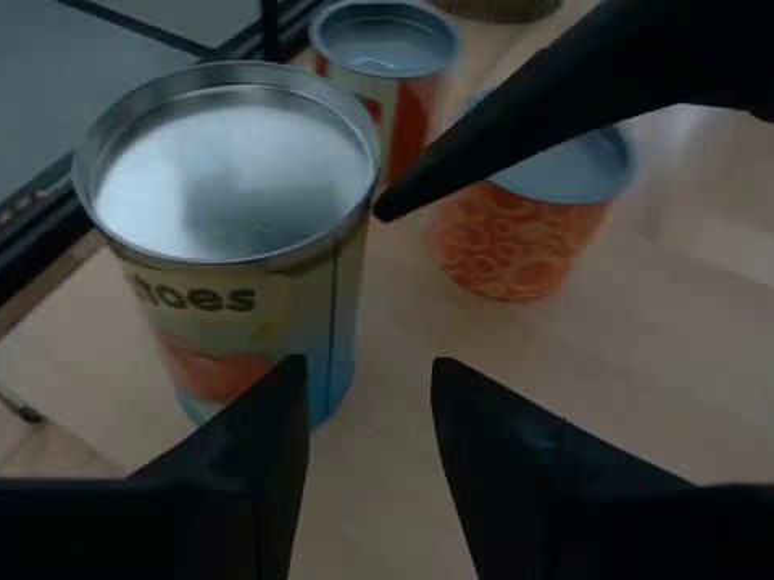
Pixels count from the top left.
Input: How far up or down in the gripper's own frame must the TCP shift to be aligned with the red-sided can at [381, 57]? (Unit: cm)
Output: 7.4 up
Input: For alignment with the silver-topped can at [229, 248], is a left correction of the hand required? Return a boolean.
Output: true
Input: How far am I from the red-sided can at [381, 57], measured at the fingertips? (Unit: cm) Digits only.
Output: 15.9
